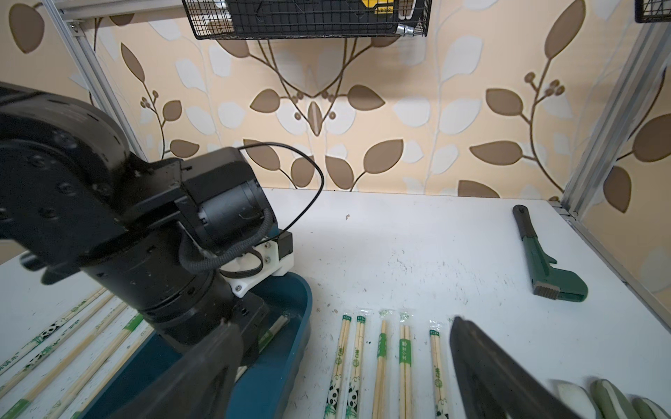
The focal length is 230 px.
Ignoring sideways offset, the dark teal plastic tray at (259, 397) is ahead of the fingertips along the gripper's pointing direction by 0.080 metres.
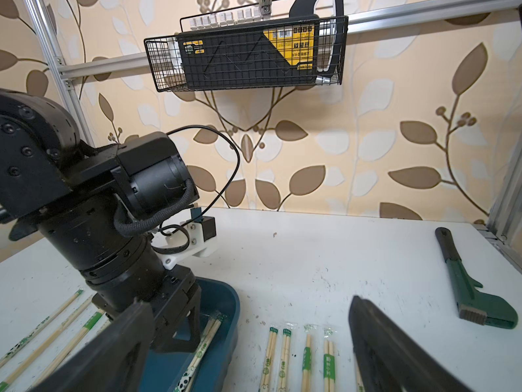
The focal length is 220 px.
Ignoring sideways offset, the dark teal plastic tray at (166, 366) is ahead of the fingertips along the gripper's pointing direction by 0.109 metres.
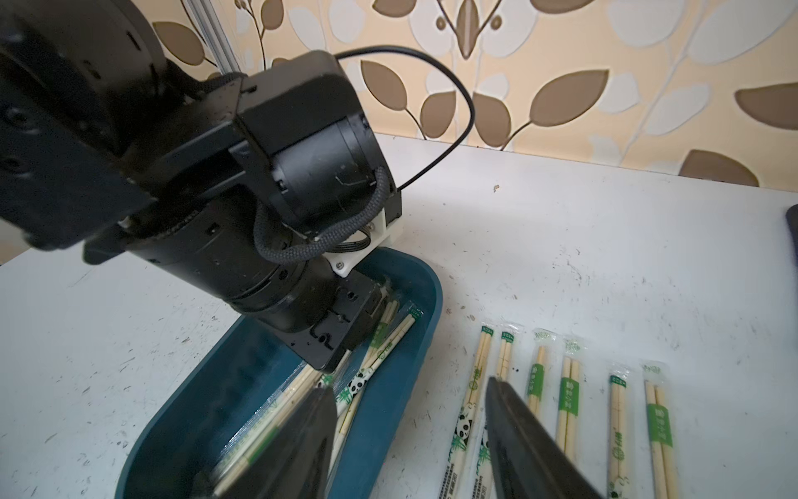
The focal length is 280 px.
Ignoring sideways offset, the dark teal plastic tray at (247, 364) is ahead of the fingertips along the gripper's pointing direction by 0.127 metres.
